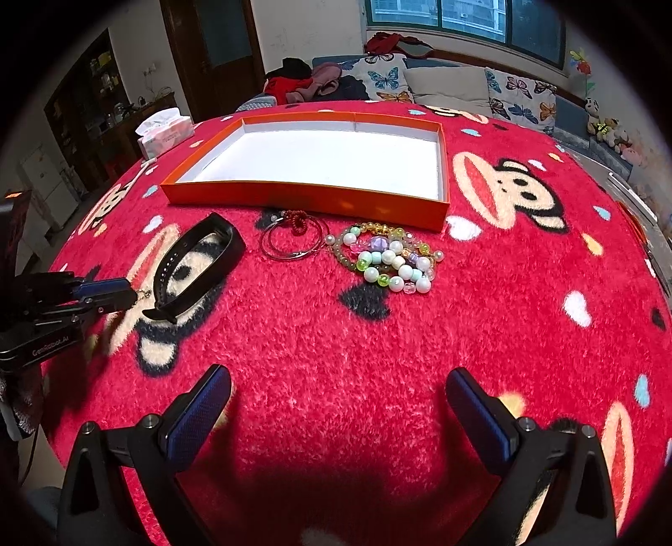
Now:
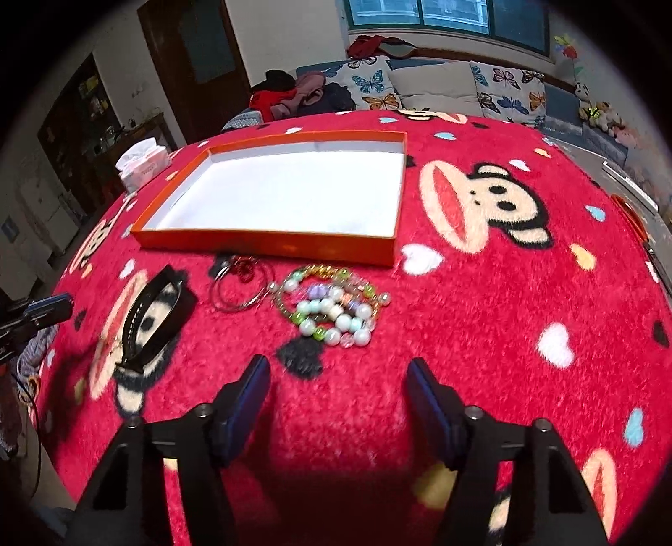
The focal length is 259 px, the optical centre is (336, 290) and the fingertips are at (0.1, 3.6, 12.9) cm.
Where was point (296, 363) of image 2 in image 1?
[362, 307]
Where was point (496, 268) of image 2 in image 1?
[524, 243]
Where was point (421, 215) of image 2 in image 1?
[458, 194]
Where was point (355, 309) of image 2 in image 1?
[416, 261]
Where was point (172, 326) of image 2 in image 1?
[218, 271]
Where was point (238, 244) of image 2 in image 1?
[291, 198]
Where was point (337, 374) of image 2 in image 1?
[403, 317]
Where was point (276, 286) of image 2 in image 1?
[333, 238]
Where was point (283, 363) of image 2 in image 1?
[349, 306]
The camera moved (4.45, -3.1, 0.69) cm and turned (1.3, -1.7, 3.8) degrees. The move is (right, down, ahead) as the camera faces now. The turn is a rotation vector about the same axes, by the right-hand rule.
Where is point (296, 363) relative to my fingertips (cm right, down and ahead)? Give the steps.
Match in image 1: (362, 307)
Lens distortion: small
With the camera's turn undone = (362, 307) rotated by (-1.3, 1.7, -3.8) degrees = (371, 311)
Shift in x = 371 - 296 = 75 px
Pixels from centre = 371 - 336 = 35 px
Depth = (focal length · move right - pixels from centre · move ahead) / shift = (259 · 4.45 - 35 · 0.69) / 75 = (1152.55 - 24.15) / 75 = 1128.4 / 75 = 15.0 cm
Right of the camera ≈ -2.4 cm
Down from the camera ≈ 4.5 cm
Offset = (right, down, depth) - fingertips = (-2.4, 4.5, 15.0) - (0.1, 3.6, 12.9) = (-2.5, 0.9, 2.1) cm
Would the fingertips close on that exact spot? no
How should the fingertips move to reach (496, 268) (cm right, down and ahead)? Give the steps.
Match in image 1: (524, 243)
Lens distortion: too large to triangulate
Depth by eye ≈ 16.4 cm
Right of the camera ≈ 11.8 cm
Down from the camera ≈ -1.6 cm
Offset = (right, down, depth) - fingertips = (11.8, -1.6, 16.4) - (0.1, 3.6, 12.9) = (11.7, -5.2, 3.5) cm
Would the fingertips close on that exact spot? no
